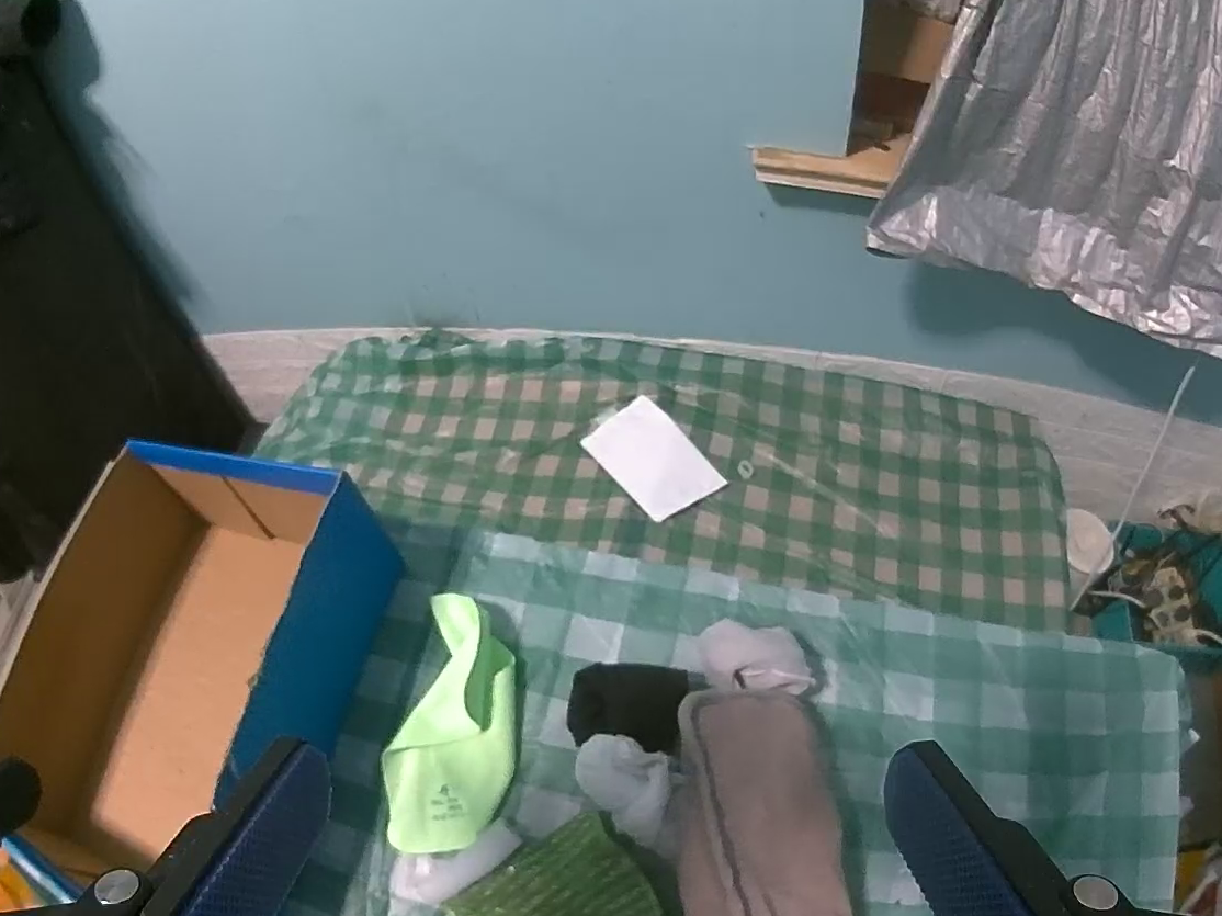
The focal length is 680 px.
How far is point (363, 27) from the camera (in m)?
0.561
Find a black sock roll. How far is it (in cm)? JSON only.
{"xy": [626, 703], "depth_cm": 36.7}
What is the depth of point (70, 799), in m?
0.381
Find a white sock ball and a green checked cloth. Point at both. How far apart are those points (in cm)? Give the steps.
White sock ball: pixel (626, 780), depth ≈ 33.3 cm
Green checked cloth: pixel (963, 703), depth ≈ 38.6 cm
Offset across the image ≈ 22.1 cm
Depth offset = 38.6 − 33.3 = 5.3 cm
Straight-line distance = √(offset across the image² + depth offset²) = √(22.1² + 5.3²) = 22.7 cm
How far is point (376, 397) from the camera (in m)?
1.018
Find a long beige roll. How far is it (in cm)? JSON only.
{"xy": [761, 833], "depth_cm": 31.3}
